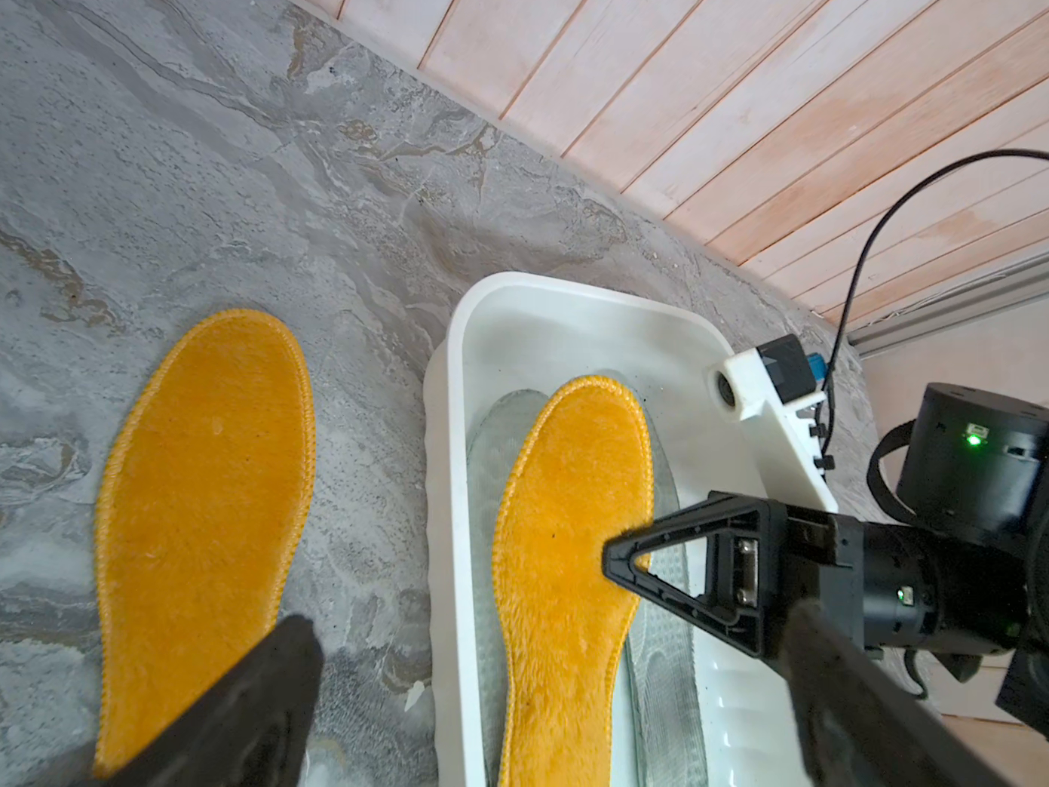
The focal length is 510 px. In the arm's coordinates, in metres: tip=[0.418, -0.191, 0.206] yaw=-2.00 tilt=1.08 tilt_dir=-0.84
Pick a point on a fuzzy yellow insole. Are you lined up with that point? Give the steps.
Fuzzy yellow insole: pixel (211, 461)
Going straight down, the gripper lands at: (306, 625)
Offset right in the picture: about -0.054 m
Offset up in the picture: about 0.061 m
Picture right, in the arm's axes = (cos(yaw), sin(yaw)) = (cos(-2.00), sin(-2.00)) = (-0.416, -0.909)
Picture up, in the arm's axes = (-sin(yaw), cos(yaw)) = (0.909, -0.416)
Move = offset right * picture right + offset up * picture up = -0.054 * (-0.416, -0.909) + 0.061 * (0.909, -0.416) = (0.078, 0.024) m
Target = tip + move = (0.418, -0.191) + (0.078, 0.024) = (0.496, -0.167) m
Length of the move = sqrt(0.078^2 + 0.024^2) = 0.082 m
Lined up (within 0.02 m)? 0.082 >= 0.02, so no
